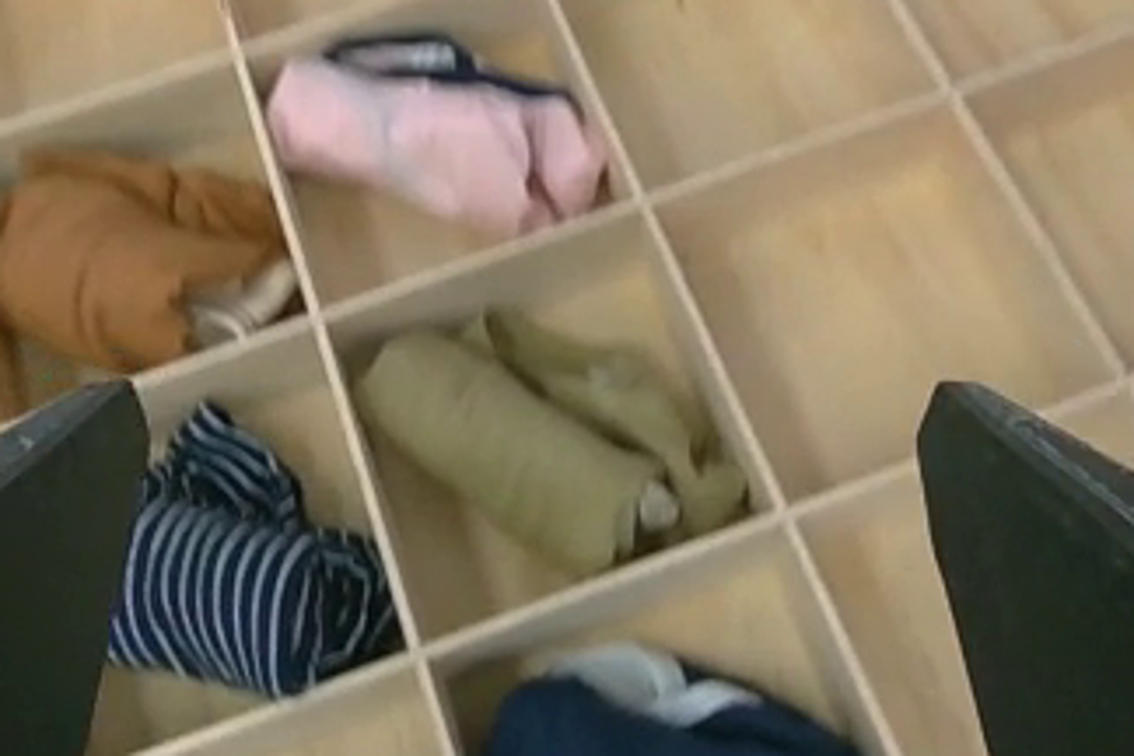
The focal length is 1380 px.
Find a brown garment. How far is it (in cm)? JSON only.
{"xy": [120, 257], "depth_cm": 43.2}
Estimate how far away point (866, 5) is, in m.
0.508
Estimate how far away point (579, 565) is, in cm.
40.1
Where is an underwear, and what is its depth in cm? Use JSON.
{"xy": [435, 134], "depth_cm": 46.7}
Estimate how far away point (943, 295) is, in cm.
46.3
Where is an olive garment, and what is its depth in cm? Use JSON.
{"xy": [551, 442], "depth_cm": 40.7}
